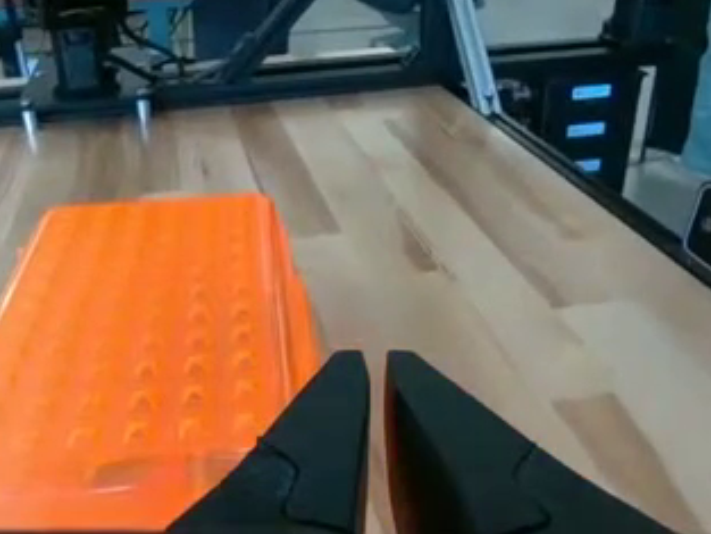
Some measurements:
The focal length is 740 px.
Estimate depth: the spot at (453, 437). I need it in cm. Roughly is fine. Digits only. 8
How far is the spot at (455, 5) from where the picture was taken? I need it in cm. Roughly is fine. Digits only. 75
How big is the depth gap between the spot at (675, 276) and the spot at (130, 228)? I need it in cm. Roughly is fine. Digits only. 9
Estimate how far from the lens the spot at (76, 362) is. I need it in cm. Roughly is fine. Digits only. 26
dist the spot at (455, 5) to the spot at (130, 228)? I need it in cm. Roughly is fine. Digits only. 51
Q: distance between the spot at (619, 51) and the spot at (319, 105)? I need it in cm. Roughly is fine. Digits only. 36
Estimate depth: the spot at (619, 51). I need it in cm. Roughly is fine. Digits only. 84
